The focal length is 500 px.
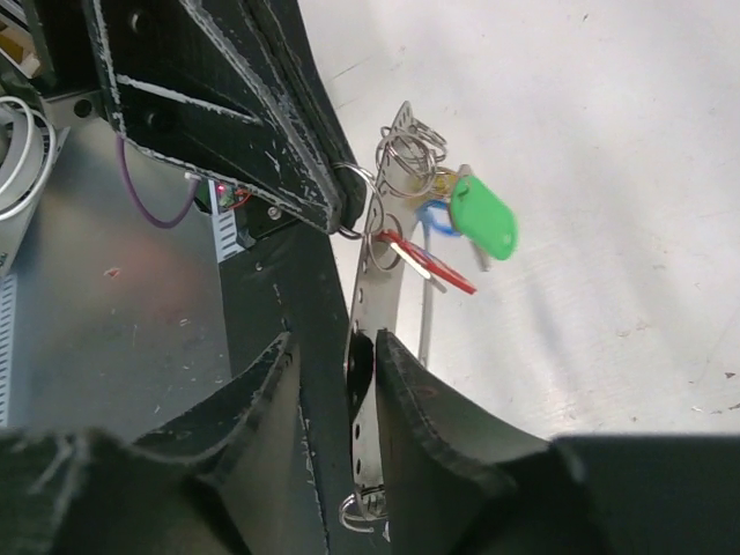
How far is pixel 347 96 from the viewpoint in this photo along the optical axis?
0.510 m

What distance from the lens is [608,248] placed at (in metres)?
0.365

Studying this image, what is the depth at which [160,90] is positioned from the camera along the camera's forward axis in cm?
14.7

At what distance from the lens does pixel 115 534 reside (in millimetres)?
34

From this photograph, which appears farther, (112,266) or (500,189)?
(112,266)

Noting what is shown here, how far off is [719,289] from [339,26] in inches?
17.34

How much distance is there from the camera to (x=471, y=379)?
14.70 inches

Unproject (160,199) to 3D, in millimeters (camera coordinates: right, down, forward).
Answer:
(-249, -92, 577)

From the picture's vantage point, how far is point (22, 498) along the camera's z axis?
0.096 feet

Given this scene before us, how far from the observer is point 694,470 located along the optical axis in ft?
0.108

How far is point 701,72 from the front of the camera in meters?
0.378

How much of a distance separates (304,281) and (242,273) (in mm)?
74

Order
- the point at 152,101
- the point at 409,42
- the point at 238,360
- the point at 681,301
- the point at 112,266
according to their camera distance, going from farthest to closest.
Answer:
1. the point at 112,266
2. the point at 409,42
3. the point at 238,360
4. the point at 681,301
5. the point at 152,101

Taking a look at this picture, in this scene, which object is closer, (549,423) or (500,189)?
(549,423)

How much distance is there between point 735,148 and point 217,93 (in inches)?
14.29

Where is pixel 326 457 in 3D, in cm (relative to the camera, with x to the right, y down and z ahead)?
(-3.6, 14.5, 39.9)

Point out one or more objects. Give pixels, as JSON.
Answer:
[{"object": "green-tagged key", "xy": [485, 215]}]

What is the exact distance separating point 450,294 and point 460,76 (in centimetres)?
20.7
